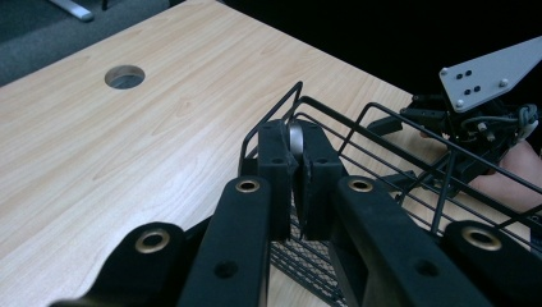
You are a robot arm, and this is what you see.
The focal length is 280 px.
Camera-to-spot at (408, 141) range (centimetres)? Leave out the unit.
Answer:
37.2
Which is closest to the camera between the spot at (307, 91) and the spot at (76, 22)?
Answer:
spot at (307, 91)
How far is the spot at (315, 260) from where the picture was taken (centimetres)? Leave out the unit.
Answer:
25.8
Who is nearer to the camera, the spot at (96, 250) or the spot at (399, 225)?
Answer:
spot at (399, 225)
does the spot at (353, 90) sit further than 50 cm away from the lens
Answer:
No
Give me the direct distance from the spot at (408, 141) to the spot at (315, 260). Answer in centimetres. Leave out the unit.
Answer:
21.7
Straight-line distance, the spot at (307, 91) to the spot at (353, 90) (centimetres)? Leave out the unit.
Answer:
7.2
